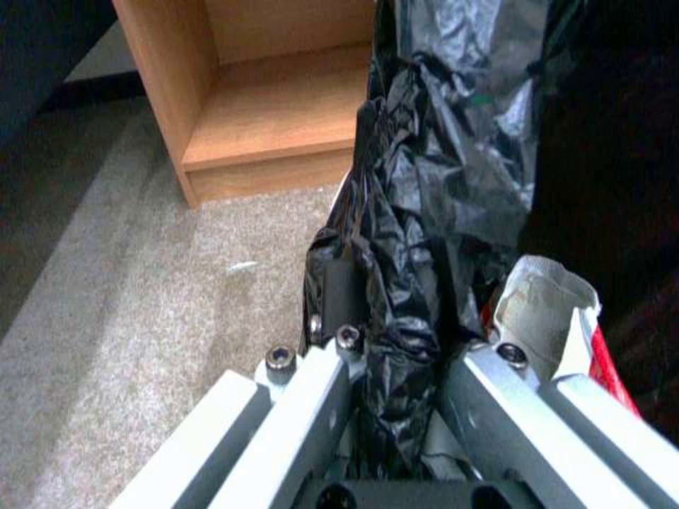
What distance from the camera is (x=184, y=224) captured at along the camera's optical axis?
1.962ft

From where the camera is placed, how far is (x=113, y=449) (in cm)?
39.2

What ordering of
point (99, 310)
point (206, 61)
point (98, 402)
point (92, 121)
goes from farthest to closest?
point (92, 121), point (206, 61), point (99, 310), point (98, 402)

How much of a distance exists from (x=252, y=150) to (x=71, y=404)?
14.44 inches

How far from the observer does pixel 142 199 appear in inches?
25.68

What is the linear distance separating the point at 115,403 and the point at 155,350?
0.063 m

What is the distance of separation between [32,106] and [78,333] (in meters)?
0.233

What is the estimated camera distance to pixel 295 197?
609 millimetres

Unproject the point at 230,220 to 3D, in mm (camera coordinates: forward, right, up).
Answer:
(590, -183, 43)

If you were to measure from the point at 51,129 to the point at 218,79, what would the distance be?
462 mm

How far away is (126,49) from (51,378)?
0.666 meters

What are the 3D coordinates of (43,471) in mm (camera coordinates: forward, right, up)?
(386, -332, -183)

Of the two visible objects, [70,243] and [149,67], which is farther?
[70,243]

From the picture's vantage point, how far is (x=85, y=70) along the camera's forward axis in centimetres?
86.9

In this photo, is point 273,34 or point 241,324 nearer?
point 241,324

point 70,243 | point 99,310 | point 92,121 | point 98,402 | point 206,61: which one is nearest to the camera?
point 98,402

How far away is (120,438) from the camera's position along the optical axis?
1.306 feet

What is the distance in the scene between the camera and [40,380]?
0.452 meters

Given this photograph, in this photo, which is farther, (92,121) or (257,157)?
(92,121)

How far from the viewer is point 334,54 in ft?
2.544

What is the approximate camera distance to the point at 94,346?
0.474m

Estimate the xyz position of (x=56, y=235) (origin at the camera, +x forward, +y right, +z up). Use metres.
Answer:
(0.616, -0.507, 0.026)

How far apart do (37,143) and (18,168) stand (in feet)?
0.248
